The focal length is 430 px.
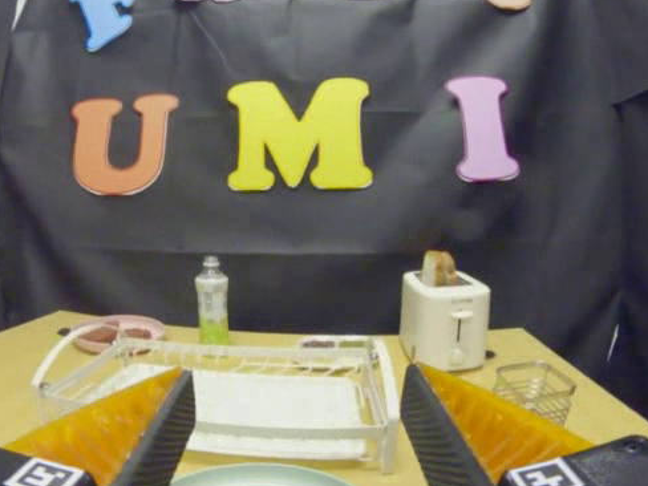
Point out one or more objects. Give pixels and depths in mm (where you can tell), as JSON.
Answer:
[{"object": "pink dish", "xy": [108, 328], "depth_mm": 778}, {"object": "bottle", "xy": [211, 300], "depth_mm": 755}, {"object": "white toaster", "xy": [445, 319], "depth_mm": 675}, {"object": "white dish rack", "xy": [226, 383], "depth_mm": 606}, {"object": "small wire basket", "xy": [535, 389]}]

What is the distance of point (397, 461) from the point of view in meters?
0.40

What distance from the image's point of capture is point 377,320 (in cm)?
102.3

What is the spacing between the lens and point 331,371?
674mm

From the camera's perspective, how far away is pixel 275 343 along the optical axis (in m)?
0.87

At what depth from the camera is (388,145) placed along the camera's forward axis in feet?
3.32

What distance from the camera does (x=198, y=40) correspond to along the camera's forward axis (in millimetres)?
985

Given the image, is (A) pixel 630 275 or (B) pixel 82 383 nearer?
(B) pixel 82 383

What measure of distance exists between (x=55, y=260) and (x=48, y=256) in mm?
24

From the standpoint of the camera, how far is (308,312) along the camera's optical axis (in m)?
1.02

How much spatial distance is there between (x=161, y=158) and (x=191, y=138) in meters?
0.10

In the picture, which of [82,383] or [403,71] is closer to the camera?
[82,383]

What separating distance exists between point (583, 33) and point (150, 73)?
1258 mm

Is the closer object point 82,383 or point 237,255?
point 82,383

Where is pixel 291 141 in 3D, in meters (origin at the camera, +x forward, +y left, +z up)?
(1.014, 0.078, 0.282)

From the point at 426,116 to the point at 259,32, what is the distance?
505 millimetres

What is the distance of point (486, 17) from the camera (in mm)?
980

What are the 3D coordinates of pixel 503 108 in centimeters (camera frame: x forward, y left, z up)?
(99.5, -47.5, 39.2)
